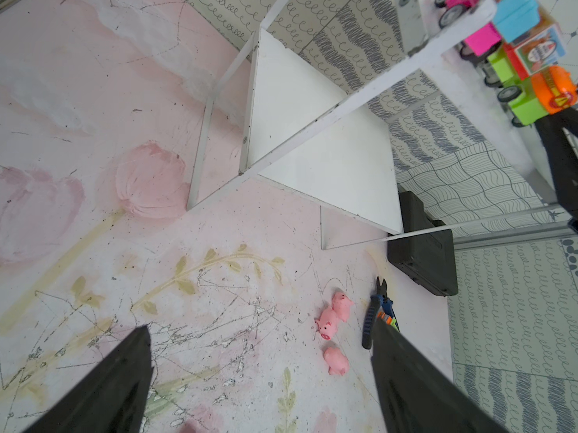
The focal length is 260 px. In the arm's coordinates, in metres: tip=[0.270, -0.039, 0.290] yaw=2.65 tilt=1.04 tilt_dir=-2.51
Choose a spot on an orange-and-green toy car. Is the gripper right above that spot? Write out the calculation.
Orange-and-green toy car: at (537, 96)
Going straight down, the gripper lands at: (120, 326)
Offset right in the picture ≈ 0.179 m
Offset up in the picture ≈ 0.141 m
Picture right, in the arm's axes = (cos(yaw), sin(yaw)) = (cos(2.65), sin(2.65)) = (-0.882, 0.472)
Picture up, in the arm's axes = (-sin(yaw), cos(yaw)) = (-0.472, -0.882)
Move = offset right · picture right + offset up · picture up = 0.179 · (-0.882, 0.472) + 0.141 · (-0.472, -0.882) = (-0.224, -0.040) m
New position = tip + move = (0.270, -0.039) + (-0.224, -0.040) = (0.046, -0.079) m
Distance to move = √((-0.224)² + (-0.040)²) = 0.228 m
Lined up (within 0.02 m)? 0.228 ≥ 0.02, so no
